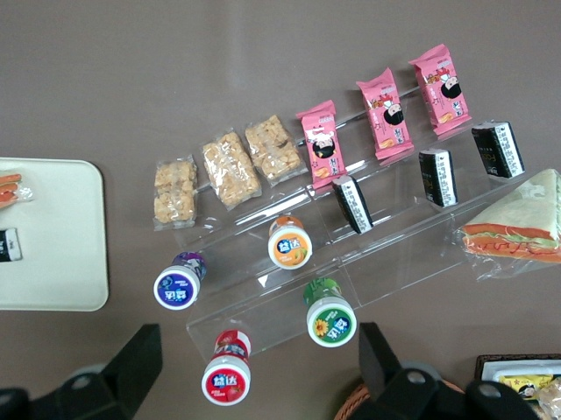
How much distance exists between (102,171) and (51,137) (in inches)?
3.86

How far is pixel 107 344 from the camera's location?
2.017 ft

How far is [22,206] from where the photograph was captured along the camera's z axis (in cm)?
56.6

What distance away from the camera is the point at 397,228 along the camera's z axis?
597mm

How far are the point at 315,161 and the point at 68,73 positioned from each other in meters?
0.419

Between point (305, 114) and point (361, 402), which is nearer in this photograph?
point (305, 114)

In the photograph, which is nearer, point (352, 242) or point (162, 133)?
point (162, 133)

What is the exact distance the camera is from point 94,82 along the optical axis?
540 mm

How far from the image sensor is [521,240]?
0.372 m

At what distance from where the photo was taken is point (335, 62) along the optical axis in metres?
0.547

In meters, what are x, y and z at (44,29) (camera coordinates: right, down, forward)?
(-0.376, -0.285, 0.524)

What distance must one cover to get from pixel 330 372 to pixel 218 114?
0.515 metres

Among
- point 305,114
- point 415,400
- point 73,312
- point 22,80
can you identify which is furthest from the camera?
point 73,312

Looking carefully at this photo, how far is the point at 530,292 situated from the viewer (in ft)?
2.054

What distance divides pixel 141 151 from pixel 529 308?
758 mm

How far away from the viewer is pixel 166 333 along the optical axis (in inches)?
24.25

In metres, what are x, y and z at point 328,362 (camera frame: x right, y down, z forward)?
(0.083, 0.289, 0.637)

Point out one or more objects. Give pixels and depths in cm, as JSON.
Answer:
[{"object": "green gum", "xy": [330, 318], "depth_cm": 37.3}]
